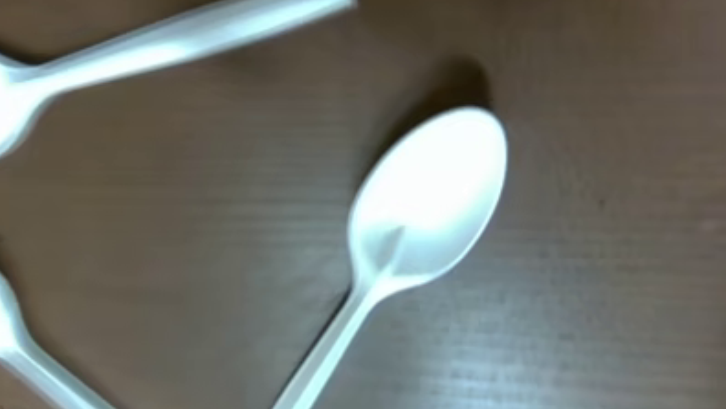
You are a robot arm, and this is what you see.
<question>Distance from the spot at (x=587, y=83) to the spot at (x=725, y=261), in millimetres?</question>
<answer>71 mm</answer>
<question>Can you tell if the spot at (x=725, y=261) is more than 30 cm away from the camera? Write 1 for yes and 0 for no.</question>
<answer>0</answer>
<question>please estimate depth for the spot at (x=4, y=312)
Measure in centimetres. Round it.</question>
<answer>20 cm</answer>
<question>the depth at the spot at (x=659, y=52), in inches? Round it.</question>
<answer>7 in</answer>
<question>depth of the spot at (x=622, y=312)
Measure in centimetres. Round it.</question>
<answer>20 cm</answer>
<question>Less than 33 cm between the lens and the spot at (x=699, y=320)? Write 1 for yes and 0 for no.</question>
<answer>1</answer>
